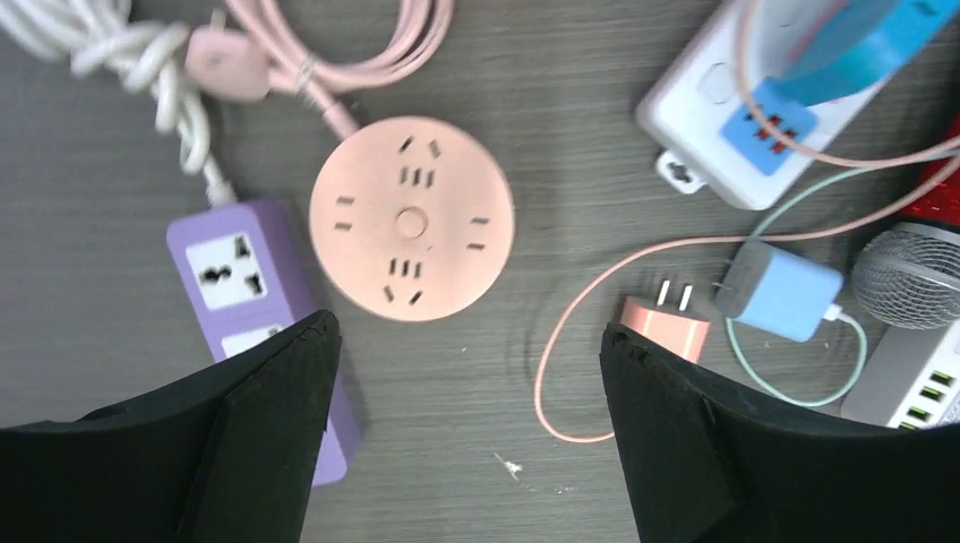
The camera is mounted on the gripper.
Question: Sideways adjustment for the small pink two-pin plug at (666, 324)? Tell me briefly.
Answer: Maybe 0.100 m right.

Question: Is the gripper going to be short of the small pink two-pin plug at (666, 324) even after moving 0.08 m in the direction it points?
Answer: no

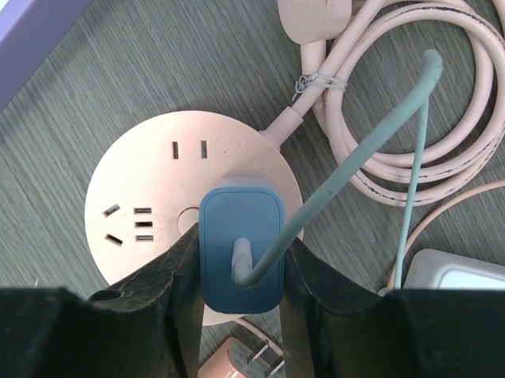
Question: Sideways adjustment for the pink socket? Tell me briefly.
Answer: Maybe 0.042 m left.

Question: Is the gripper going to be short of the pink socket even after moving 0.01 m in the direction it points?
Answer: yes

